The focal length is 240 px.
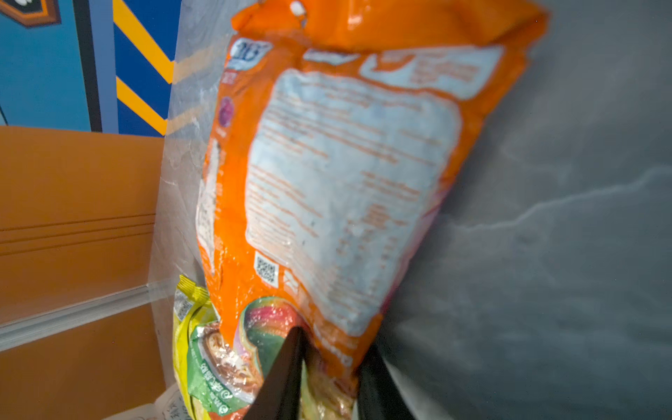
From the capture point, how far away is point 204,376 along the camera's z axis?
179mm

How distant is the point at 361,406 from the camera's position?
7.5 centimetres

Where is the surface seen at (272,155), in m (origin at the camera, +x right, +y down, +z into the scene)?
(-0.017, -0.014, 0.074)

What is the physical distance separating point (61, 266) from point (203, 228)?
2.028 feet

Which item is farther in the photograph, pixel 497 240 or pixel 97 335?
pixel 97 335

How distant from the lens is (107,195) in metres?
0.39

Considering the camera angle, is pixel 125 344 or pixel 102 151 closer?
pixel 102 151

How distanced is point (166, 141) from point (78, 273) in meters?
0.43

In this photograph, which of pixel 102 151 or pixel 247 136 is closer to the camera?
pixel 247 136

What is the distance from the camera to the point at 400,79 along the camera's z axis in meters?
0.06

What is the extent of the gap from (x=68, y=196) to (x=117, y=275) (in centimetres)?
35.1

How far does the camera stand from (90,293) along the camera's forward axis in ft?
2.03

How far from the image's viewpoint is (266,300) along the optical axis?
9.4 cm

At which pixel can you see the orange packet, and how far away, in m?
(345, 163), 0.061 m

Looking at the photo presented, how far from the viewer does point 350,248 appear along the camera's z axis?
0.207ft

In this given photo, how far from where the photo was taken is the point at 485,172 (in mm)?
63

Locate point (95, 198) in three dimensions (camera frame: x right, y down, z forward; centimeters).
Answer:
(-37.6, -0.8, 38.0)

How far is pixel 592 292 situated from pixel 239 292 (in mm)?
110
